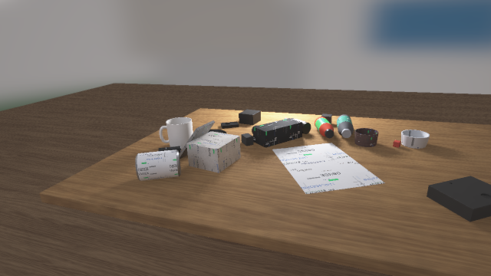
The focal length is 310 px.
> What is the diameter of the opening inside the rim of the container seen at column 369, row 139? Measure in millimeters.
69 mm
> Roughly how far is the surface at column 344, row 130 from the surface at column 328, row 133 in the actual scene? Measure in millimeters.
51 mm
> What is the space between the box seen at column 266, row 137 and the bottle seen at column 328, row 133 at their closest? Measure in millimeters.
61 mm
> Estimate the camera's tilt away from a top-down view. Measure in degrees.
70°
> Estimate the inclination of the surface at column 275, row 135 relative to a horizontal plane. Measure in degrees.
90°
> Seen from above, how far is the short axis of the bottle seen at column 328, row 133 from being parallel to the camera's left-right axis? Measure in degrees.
0°
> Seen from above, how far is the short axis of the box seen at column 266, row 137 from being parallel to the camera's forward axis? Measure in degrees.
34°
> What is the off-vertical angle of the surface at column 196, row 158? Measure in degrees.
0°
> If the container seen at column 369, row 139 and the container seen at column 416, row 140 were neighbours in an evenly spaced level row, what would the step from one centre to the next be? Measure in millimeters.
150 mm
